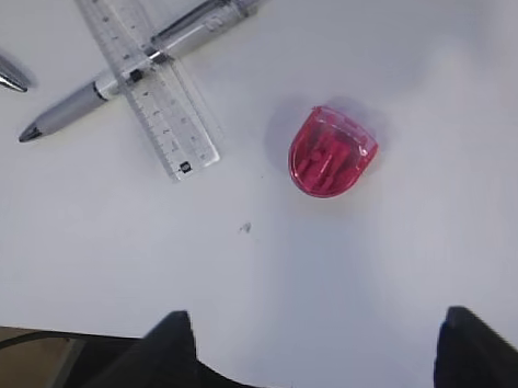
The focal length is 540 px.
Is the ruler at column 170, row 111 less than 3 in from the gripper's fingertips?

no

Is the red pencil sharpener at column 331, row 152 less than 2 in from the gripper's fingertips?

no

